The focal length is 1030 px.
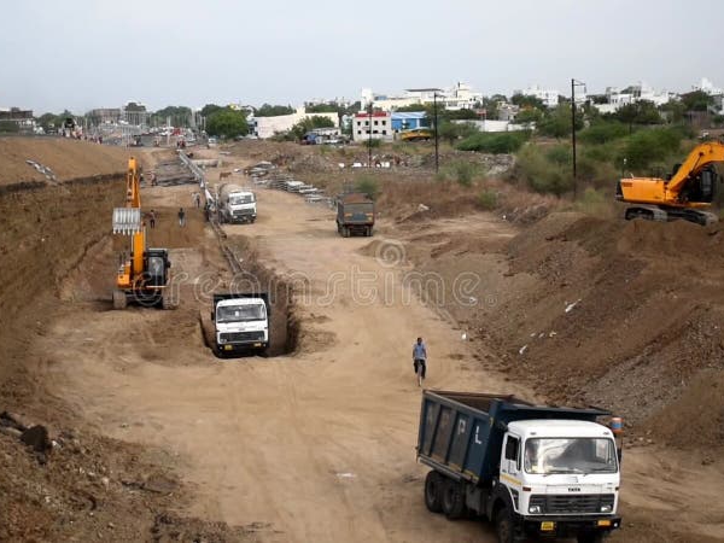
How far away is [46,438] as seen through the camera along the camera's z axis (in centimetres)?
1797

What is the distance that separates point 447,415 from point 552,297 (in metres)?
18.7

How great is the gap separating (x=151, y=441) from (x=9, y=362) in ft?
23.0

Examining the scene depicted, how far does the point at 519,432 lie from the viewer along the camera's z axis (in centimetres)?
1502

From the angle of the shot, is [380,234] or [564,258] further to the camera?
[380,234]

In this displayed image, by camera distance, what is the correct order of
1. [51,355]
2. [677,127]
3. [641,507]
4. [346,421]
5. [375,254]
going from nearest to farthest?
[641,507] → [346,421] → [51,355] → [375,254] → [677,127]

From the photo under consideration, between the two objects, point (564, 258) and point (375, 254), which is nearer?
point (564, 258)

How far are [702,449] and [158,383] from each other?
15128 millimetres

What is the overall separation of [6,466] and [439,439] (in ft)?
22.8

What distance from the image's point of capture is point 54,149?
69.7 m

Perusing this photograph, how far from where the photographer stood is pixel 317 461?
21.9m

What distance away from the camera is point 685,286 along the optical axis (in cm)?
2881

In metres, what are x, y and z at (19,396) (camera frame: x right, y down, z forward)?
(-8.35, 3.05, 24.88)

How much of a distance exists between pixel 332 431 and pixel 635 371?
7.59 metres

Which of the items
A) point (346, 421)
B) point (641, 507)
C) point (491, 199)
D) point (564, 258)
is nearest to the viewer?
point (641, 507)

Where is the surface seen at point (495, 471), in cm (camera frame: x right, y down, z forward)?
(200, 300, 1562)

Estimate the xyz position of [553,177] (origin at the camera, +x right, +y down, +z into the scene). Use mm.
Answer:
(12241, -5994, 66816)

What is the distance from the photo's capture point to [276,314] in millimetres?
41855

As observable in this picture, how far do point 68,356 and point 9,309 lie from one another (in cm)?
293

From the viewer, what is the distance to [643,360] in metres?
25.8

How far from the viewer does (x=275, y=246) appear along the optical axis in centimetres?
5859

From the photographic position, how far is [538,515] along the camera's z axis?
572 inches

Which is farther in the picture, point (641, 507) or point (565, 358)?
point (565, 358)
